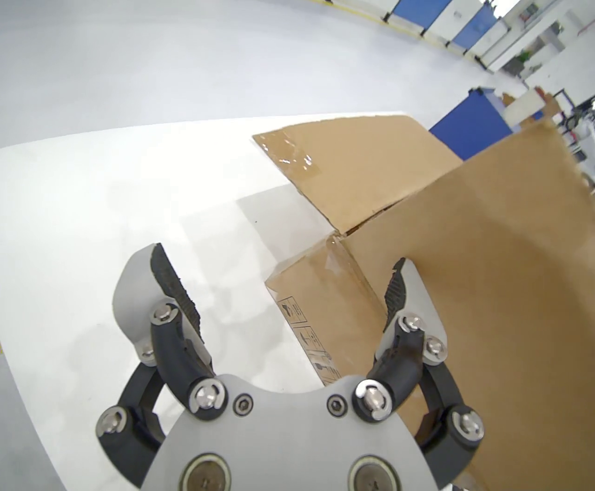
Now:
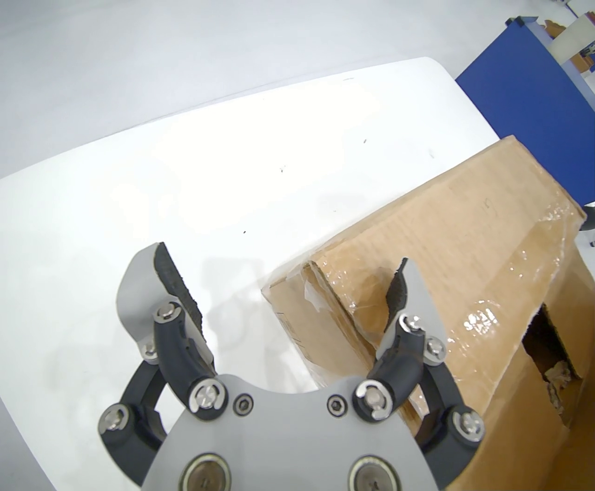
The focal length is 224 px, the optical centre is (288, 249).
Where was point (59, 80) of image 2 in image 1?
[63, 79]
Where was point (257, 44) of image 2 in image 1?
[257, 83]
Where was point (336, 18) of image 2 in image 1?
[327, 73]
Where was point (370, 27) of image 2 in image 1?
[355, 84]
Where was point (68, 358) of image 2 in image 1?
[80, 314]
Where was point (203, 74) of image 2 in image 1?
[205, 99]
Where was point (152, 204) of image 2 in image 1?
[176, 190]
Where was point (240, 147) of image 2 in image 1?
[253, 157]
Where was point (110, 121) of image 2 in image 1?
[109, 125]
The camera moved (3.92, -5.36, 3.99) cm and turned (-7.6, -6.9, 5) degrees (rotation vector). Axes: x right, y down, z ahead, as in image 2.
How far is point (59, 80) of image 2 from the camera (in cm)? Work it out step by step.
Same point in image 1: (63, 79)
Lens distortion: too large to triangulate
Estimated depth ≈ 91.9 cm
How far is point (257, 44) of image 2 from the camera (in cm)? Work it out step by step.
Same point in image 1: (257, 83)
Lens distortion: too large to triangulate
Estimated depth ≈ 131.9 cm
